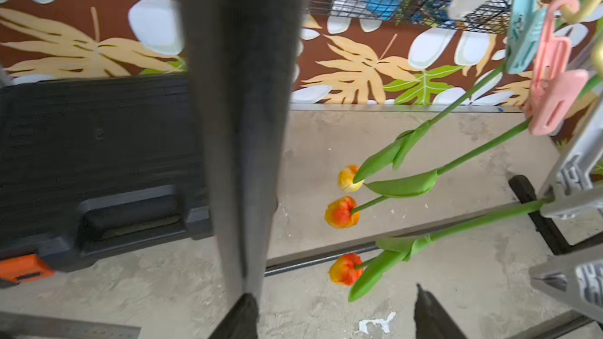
Q1. To put the black case at (83, 185) dead centre, is aiming the camera a bit more to the left the correct fix? Answer in JSON.
A1. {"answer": "yes"}

Q2. In the camera image, if the gripper moves a little to the left, is it moving away from or toward the pale grey plastic clothespin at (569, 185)? Answer in JSON.
A2. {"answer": "away from"}

Q3. Which side of centre, left or right, is the only one the black case at (83, 185) is present in? Answer in JSON.
A3. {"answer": "left"}

